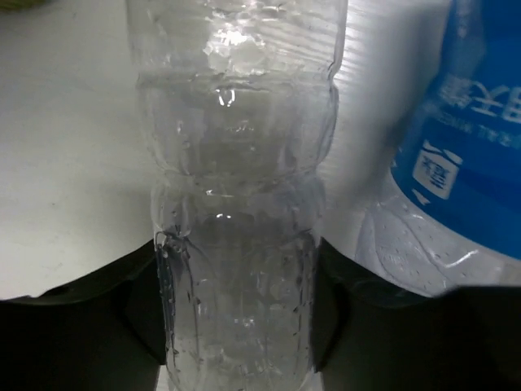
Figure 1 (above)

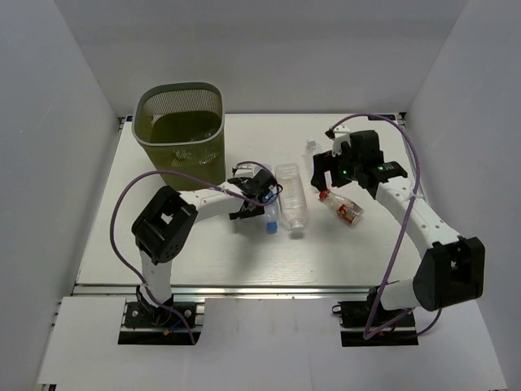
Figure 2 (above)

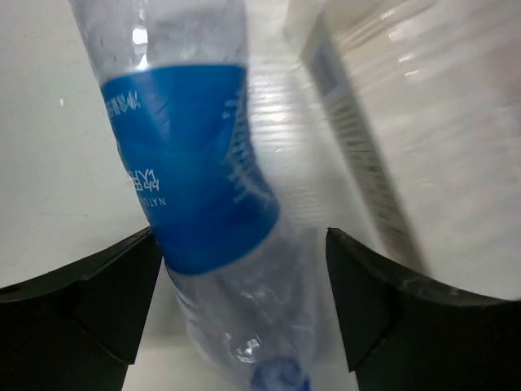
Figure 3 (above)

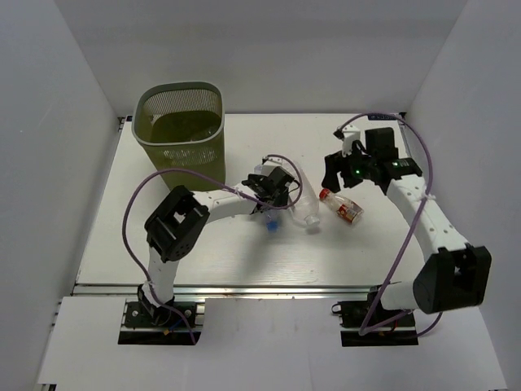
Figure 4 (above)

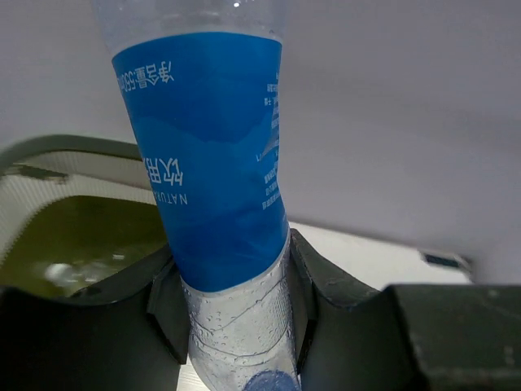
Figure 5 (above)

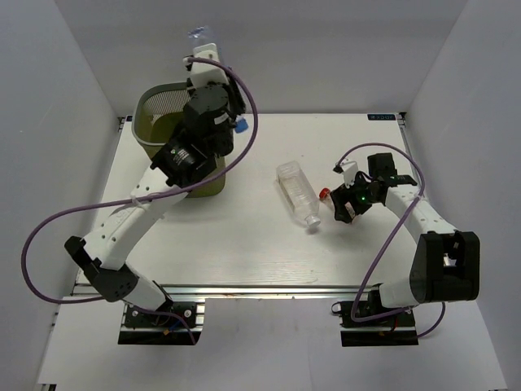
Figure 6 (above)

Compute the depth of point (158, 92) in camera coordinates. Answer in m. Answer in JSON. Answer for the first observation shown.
{"value_m": 0.130}

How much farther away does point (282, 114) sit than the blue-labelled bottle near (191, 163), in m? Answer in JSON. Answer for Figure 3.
{"value_m": 0.068}

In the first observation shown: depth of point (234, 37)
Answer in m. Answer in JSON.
{"value_m": 0.122}

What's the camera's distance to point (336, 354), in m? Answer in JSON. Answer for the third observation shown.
{"value_m": 0.179}

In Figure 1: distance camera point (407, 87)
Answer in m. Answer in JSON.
{"value_m": 0.128}

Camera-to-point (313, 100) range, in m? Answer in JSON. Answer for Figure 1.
{"value_m": 0.130}

